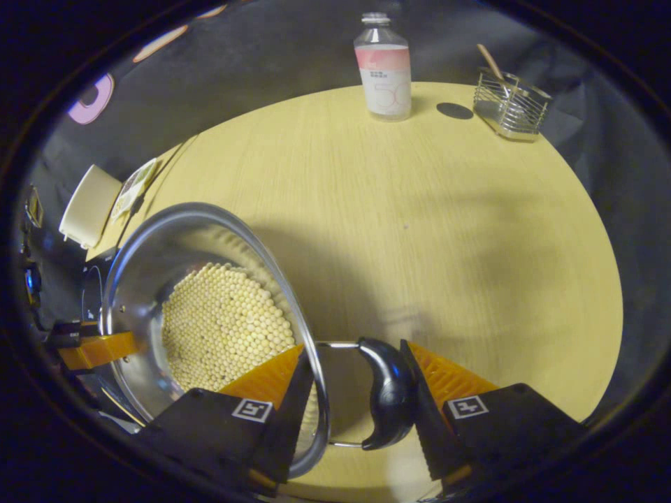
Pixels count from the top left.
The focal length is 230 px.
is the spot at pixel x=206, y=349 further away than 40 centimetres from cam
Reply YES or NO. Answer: NO.
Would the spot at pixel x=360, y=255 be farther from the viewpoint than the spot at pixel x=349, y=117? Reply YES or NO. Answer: NO.
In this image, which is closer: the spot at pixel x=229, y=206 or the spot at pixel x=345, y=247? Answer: The spot at pixel x=345, y=247.
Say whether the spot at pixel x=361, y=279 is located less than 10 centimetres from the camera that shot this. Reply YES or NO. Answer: NO.
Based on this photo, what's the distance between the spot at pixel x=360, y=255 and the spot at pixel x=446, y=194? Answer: 11.2 centimetres.
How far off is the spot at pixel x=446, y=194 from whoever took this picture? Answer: 19.8 centimetres.
